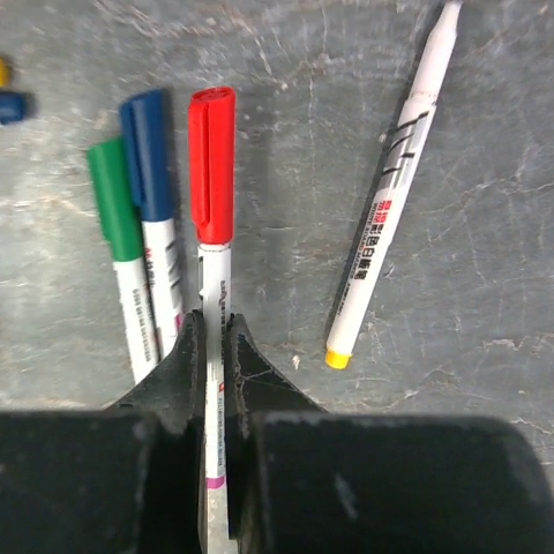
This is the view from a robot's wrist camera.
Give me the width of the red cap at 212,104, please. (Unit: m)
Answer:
About 0.012 m.
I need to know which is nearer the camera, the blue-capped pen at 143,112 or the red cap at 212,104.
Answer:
The red cap.
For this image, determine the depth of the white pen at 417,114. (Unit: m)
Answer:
About 0.143 m.
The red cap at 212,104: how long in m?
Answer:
About 0.041 m.
